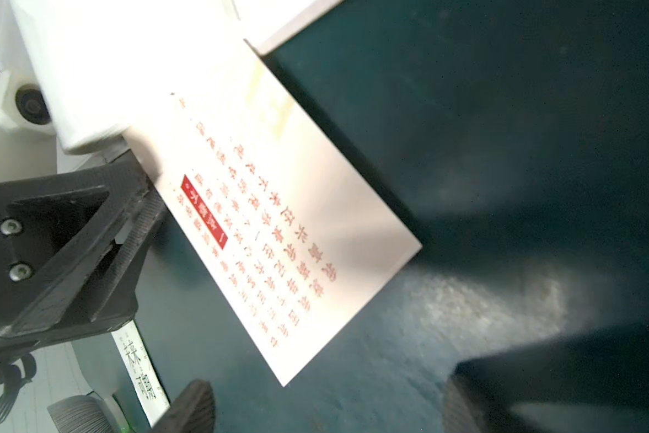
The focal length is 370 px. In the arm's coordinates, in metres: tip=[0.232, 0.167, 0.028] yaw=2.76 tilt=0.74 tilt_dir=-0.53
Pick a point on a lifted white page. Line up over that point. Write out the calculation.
Lifted white page: at (103, 39)
Where the gripper would land: (376, 347)
Error right in the image: about -0.126 m
Error up in the image: about 0.081 m
Image right, in the arm's axes = (cos(yaw), sin(yaw)) = (cos(2.76), sin(2.76)) = (-0.928, 0.372)
Image up, in the arm's axes = (-sin(yaw), cos(yaw)) = (-0.372, -0.928)
Move = error right * image right + error up * image up = -0.126 * (-0.928, 0.372) + 0.081 * (-0.372, -0.928) = (0.087, -0.122) m
New position = tip + move = (0.232, 0.167) + (0.087, -0.122) = (0.319, 0.045) m
Distance to move = sqrt(0.087^2 + (-0.122)^2) = 0.150 m
Already lined up (within 0.02 m)? 0.150 >= 0.02, so no
